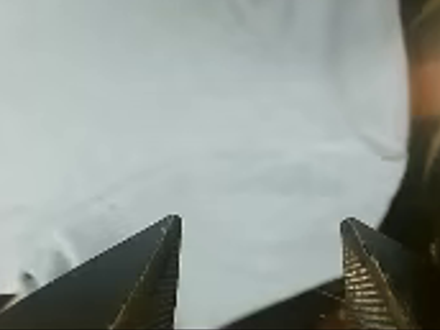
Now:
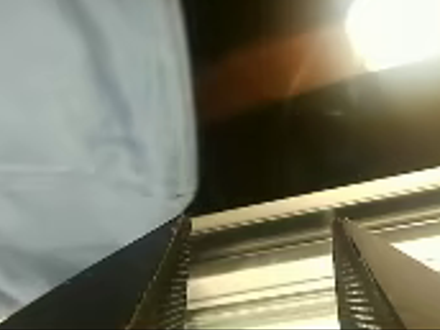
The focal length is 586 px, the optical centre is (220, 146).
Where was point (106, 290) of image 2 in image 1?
on the gripper
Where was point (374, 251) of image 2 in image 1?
on the gripper
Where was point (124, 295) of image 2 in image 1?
on the gripper
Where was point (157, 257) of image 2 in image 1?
on the gripper
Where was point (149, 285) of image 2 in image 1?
on the gripper
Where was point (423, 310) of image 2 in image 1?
on the gripper
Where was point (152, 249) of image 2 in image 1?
on the gripper
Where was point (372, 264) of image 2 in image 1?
on the gripper
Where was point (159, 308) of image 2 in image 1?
on the gripper
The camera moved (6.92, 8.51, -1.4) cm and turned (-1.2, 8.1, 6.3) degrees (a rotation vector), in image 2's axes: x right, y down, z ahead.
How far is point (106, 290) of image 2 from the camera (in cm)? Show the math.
Match in image 1: it moves with the camera, so can't triangulate
Depth by eye ≈ 11.5 cm
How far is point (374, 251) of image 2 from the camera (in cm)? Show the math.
Match in image 1: it moves with the camera, so can't triangulate
Depth by eye ≈ 14.0 cm
